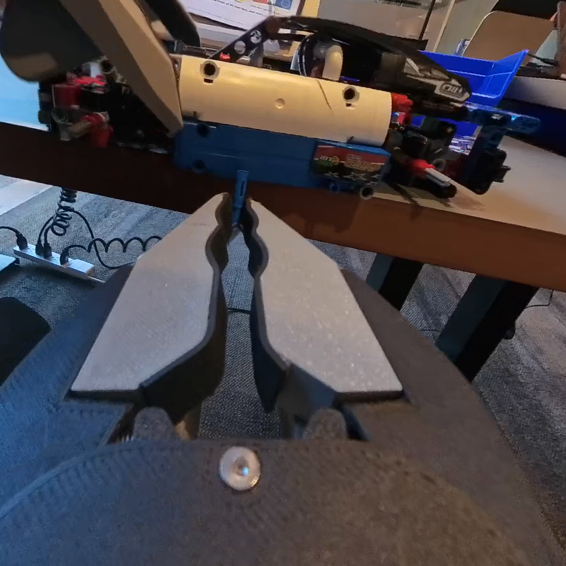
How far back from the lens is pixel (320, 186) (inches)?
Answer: 6.5
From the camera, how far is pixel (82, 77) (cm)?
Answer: 13.9
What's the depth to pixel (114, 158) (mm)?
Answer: 164
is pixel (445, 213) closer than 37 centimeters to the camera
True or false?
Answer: True
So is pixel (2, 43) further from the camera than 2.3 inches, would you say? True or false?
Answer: True
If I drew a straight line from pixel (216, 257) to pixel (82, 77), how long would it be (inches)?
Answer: 4.9
